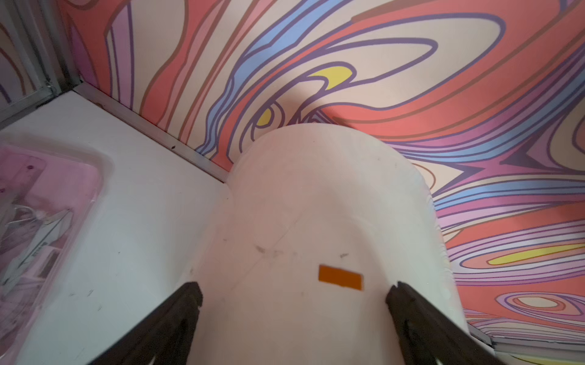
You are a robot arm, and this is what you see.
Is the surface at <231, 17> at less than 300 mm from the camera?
yes
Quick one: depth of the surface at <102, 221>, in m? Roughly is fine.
0.24 m
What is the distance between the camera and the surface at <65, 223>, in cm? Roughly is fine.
22 cm
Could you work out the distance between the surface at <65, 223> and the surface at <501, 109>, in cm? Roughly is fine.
47 cm
